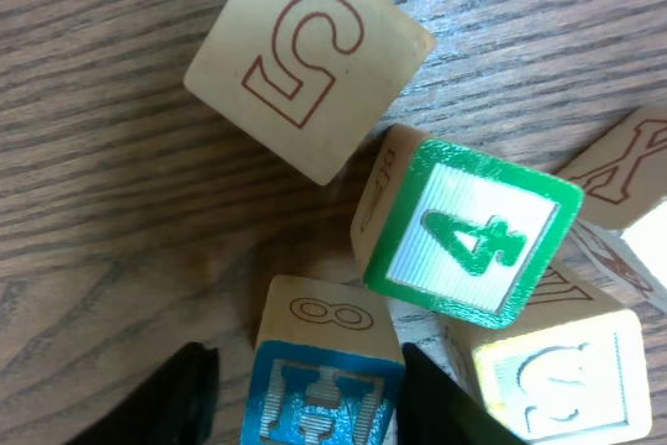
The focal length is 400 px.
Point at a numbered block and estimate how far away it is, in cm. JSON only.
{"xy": [305, 63], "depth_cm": 6.3}
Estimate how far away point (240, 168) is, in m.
0.100
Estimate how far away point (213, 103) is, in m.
0.067
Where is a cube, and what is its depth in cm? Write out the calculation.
Pixel: (330, 366)
Opposite edges: (255, 357), (400, 382)
Size in pixels = sqrt((400 - 255)**2 + (382 - 357)**2) = 147 px
Real size ~ 2.9 cm
Distance = focal length * real size / size in pixels = 400 * 2.9 / 147 = 7.9 cm
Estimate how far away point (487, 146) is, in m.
0.094
